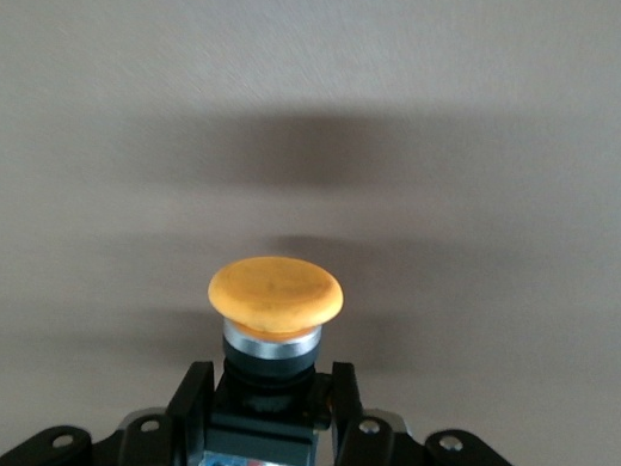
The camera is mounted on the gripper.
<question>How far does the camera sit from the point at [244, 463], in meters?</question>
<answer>about 0.139 m</answer>
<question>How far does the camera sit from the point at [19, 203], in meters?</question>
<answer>about 0.194 m</answer>
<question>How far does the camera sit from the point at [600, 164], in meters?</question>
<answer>about 0.184 m</answer>
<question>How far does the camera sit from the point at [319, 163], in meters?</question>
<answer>about 0.187 m</answer>
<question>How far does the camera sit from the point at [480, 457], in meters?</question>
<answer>about 0.105 m</answer>
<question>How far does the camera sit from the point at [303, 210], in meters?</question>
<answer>about 0.192 m</answer>
